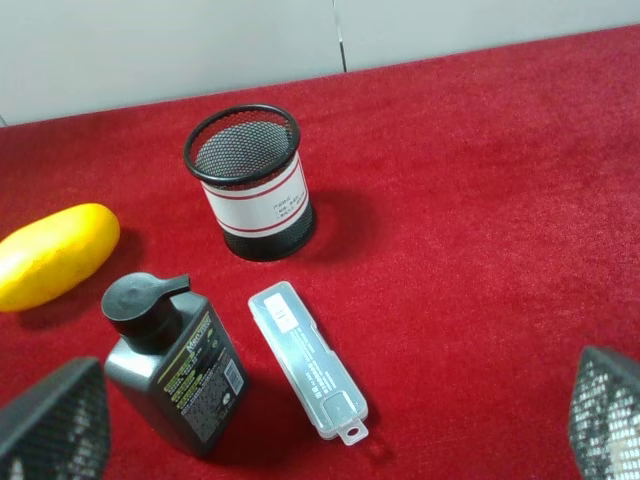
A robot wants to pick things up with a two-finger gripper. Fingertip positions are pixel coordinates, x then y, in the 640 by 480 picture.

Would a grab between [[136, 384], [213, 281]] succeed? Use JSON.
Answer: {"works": true}

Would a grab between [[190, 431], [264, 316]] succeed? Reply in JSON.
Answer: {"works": false, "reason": "misses"}

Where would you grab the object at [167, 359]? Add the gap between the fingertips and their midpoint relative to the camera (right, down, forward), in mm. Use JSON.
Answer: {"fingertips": [[101, 349], [228, 304]], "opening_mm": 73, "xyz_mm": [-88, 48, 342]}

